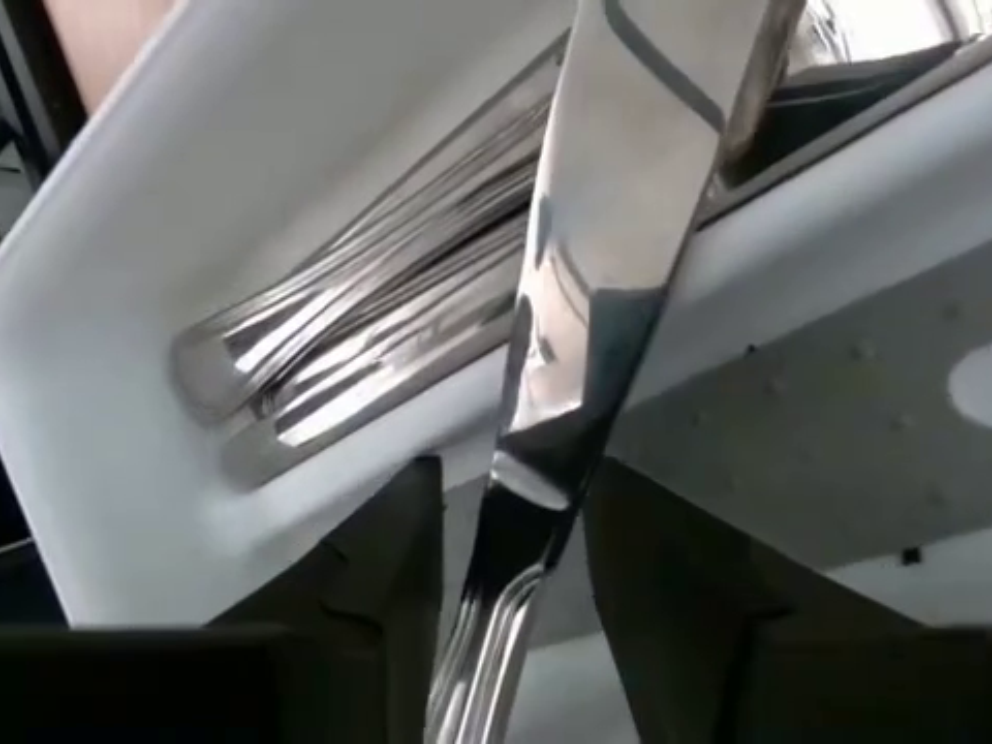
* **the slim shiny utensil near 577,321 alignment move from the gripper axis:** 0.5 cm right and 3.3 cm up
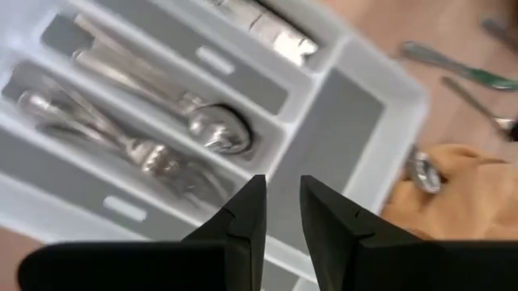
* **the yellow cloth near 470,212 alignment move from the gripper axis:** 23.8 cm right and 12.4 cm down
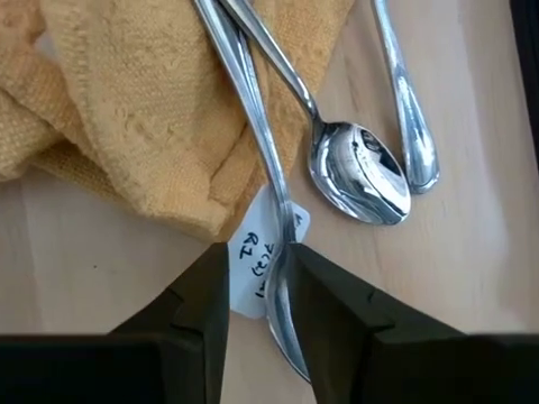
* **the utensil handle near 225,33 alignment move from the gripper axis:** 0.8 cm left and 6.6 cm up
